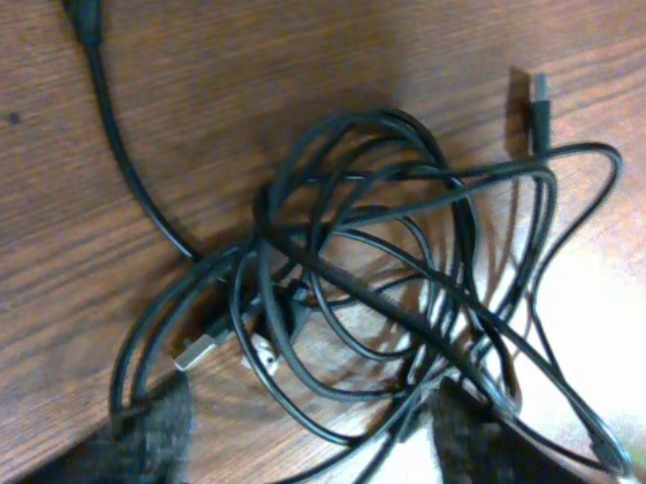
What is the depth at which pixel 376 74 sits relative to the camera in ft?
0.55

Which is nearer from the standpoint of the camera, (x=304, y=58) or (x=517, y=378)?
(x=304, y=58)

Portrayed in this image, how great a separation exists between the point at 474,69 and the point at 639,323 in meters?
0.22

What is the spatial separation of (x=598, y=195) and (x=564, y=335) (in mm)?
83

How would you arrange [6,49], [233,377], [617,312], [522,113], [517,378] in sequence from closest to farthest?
1. [6,49]
2. [233,377]
3. [522,113]
4. [517,378]
5. [617,312]

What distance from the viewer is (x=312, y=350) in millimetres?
168

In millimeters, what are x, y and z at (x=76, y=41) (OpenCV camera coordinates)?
(-68, -56, 120)

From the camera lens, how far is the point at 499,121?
0.668 ft

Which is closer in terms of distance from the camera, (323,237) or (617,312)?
(323,237)

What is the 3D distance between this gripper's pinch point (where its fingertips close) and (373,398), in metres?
0.09

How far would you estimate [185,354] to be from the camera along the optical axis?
0.14 m

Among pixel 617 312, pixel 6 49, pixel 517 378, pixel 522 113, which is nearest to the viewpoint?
pixel 6 49

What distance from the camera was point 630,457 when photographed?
30.4 centimetres

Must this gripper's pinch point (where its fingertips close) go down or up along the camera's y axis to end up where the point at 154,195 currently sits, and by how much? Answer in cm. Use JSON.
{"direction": "up", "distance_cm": 4.8}

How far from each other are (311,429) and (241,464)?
0.092ft

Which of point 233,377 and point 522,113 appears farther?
point 522,113

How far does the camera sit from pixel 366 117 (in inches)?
6.49

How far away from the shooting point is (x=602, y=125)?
0.24 m

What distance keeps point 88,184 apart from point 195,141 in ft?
0.11

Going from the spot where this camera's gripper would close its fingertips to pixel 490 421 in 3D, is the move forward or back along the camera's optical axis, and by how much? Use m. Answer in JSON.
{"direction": "back", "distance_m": 0.023}

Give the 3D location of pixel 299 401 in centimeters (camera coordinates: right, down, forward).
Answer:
(-0.9, 6.1, 16.7)

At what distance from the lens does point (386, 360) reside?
0.592 feet

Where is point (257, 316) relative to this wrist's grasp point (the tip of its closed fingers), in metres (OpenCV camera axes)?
(-0.022, -0.008, 0.058)

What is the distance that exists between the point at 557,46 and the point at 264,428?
22.6 cm

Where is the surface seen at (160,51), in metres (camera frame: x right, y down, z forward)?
(-0.049, -0.057, 0.131)

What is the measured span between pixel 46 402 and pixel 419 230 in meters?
0.14

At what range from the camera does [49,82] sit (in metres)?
0.12
